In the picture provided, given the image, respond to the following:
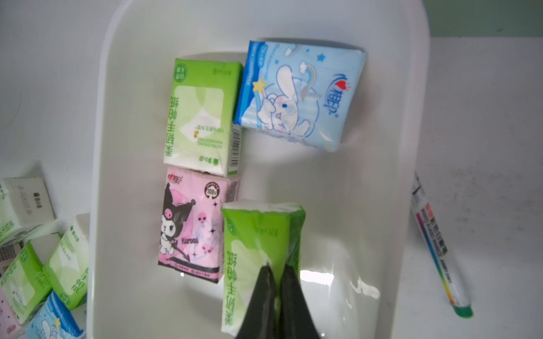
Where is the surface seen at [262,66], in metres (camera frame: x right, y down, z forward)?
(-0.005, -0.060, 0.119)

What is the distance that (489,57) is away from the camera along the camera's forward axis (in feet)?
0.38

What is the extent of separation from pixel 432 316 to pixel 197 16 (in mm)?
240

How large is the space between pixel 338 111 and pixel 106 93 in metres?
0.14

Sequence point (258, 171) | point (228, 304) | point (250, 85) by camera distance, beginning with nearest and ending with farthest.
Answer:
point (228, 304) → point (250, 85) → point (258, 171)

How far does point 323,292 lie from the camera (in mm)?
143

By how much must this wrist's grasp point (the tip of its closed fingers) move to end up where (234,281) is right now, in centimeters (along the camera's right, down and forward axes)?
(-2.0, 0.4, 0.4)

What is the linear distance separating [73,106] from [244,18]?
21.5 cm

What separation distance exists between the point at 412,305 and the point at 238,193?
142 mm

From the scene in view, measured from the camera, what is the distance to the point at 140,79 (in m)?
0.13

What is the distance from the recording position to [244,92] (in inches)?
4.89

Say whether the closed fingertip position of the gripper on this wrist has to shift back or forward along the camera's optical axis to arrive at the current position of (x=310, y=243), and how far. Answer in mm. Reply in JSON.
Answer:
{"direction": "forward", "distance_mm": 48}

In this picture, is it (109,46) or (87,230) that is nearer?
(109,46)

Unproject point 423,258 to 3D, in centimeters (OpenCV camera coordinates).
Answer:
(10.1, 5.6, 12.6)

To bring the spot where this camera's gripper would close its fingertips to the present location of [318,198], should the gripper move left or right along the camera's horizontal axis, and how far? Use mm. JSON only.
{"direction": "right", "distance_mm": 34}

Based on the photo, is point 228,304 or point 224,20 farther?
point 224,20

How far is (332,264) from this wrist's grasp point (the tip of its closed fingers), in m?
0.07

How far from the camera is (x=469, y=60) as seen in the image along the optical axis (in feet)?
0.38

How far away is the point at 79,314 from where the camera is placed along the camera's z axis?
184mm

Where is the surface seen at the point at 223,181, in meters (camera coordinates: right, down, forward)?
(-0.032, 0.008, 0.129)

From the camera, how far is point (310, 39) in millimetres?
120

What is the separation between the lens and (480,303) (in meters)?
0.12

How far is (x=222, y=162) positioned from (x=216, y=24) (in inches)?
3.45

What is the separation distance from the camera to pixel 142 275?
142mm

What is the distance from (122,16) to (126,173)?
88mm

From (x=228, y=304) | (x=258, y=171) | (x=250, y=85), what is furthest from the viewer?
(x=258, y=171)
